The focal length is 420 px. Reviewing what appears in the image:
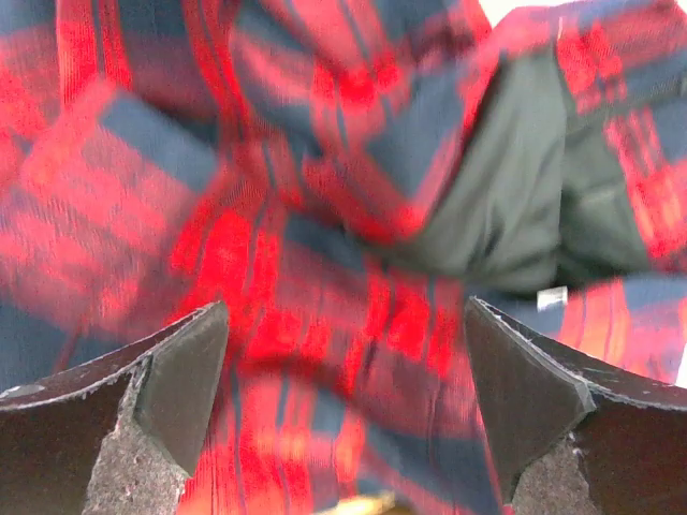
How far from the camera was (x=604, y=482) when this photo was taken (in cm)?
6.8

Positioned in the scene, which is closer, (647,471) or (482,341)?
(647,471)

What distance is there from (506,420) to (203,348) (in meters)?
0.087

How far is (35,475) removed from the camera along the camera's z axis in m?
0.061

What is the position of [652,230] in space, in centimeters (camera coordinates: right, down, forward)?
(15.3, -1.5, 21.1)

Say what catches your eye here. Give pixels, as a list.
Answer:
- plaid shirt (322, 161)

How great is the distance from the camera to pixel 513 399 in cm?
10.5

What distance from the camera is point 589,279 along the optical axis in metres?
0.227

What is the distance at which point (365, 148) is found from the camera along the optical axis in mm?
177

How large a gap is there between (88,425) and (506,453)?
0.318 ft

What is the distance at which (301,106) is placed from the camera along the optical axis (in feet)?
0.586

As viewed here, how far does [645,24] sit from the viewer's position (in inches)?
6.93

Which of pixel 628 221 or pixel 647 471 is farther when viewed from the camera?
pixel 628 221

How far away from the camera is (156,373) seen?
0.095m

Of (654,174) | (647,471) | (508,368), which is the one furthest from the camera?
(654,174)

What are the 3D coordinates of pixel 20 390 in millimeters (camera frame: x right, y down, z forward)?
(-60, 24, 76)

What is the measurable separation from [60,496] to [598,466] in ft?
0.290

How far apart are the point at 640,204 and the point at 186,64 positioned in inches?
8.83
